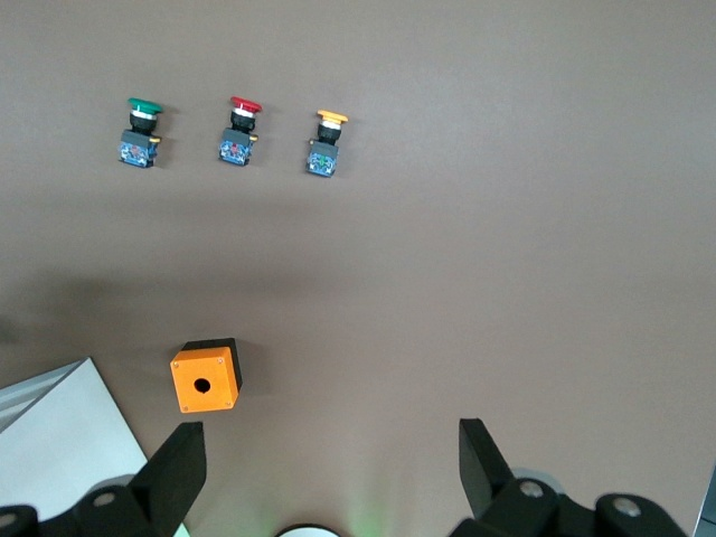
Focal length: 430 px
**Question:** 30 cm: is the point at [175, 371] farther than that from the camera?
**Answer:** Yes.

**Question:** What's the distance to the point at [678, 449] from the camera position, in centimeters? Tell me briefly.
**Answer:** Looks like 71 cm.

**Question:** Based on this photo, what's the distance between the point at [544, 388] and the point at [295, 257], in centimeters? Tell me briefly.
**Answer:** The distance is about 43 cm.

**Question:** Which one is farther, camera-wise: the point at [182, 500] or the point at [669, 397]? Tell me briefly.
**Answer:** The point at [669, 397], it's more distant.

